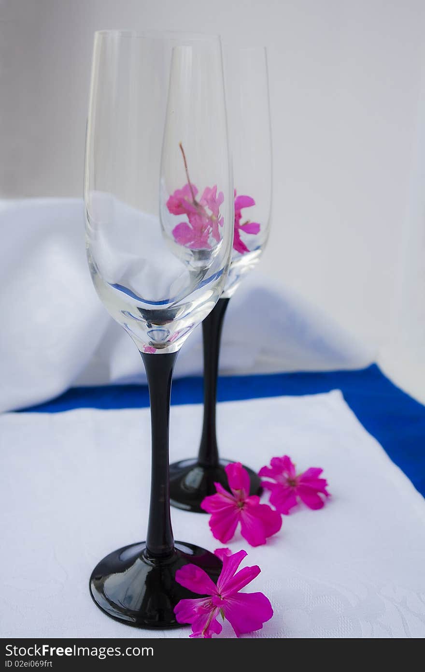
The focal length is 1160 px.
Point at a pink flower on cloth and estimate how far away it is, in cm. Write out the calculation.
Position in the image: (222, 598)
Endpoints: (180, 599), (269, 602)
Apparent span = √((269 - 180)² + (602 - 599)²) = 89 px
Real span ≈ 3.6 cm
Depth = focal length × real span / apparent span = 1160 × 3.6 / 89 = 46.9 cm
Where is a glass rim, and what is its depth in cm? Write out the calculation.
Position in the image: (157, 35)
Endpoints: (95, 32), (220, 39)
Apparent span = √((220 - 95)² + (39 - 32)²) = 125 px
Real span ≈ 4.6 cm
Depth = focal length × real span / apparent span = 1160 × 4.6 / 125 = 42.7 cm
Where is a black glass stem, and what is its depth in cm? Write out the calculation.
Position in the image: (158, 556)
Endpoints: (142, 627), (170, 353)
Apparent span = √((170 - 142)² + (627 - 353)²) = 275 px
Real span ≈ 11.4 cm
Depth = focal length × real span / apparent span = 1160 × 11.4 / 275 = 48.1 cm
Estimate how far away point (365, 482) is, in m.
0.605
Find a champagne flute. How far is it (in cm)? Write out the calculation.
Position in the image: (157, 261)
Endpoints: (149, 623), (161, 35)
Apparent span = √((161 - 149)² + (623 - 35)²) = 588 px
Real span ≈ 22.5 cm
Depth = focal length × real span / apparent span = 1160 × 22.5 / 588 = 44.4 cm
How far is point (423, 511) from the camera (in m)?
0.566
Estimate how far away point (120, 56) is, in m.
0.423
